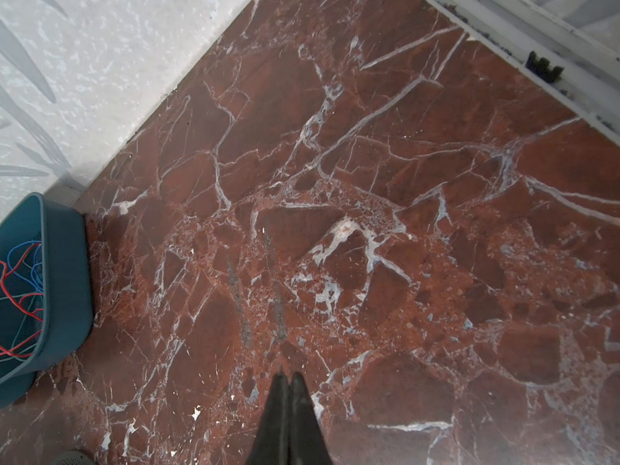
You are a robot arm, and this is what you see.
### Say which is more distant from the camera: the point at [520, 119] or the point at [290, 37].
The point at [290, 37].

### Distance of the point at [130, 341] from the lens? A rough figure will do.
321 mm.

### Estimate the distance from the camera to the point at [102, 34]. A rough figure will do.
327 mm.

### Need depth of the point at [392, 284] from the camera. A rough figure will do.
223 mm.

### How far away from the viewer does the point at [476, 264] sit? A rough figure will do.
205 mm.

### Let me check the distance from the point at [299, 55] to the point at [520, 119]. A rough figure will do.
223 mm.

### If I'm looking through this camera, how far away is the point at [299, 55]? A rough figure will do.
304 mm.

